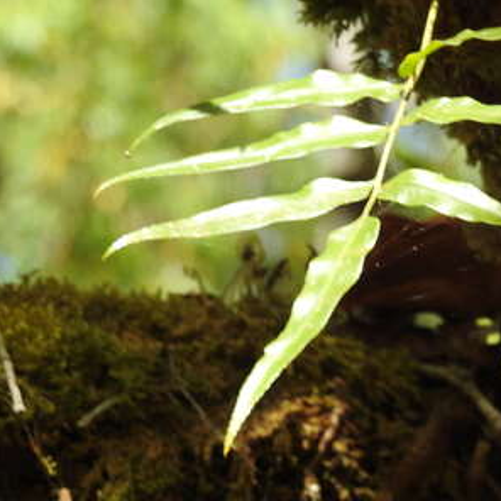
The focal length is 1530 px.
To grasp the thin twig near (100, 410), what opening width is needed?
0.1 in.
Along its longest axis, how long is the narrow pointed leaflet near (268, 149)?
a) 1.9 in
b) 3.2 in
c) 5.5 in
b
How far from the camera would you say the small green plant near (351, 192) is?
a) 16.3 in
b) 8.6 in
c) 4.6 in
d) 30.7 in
a
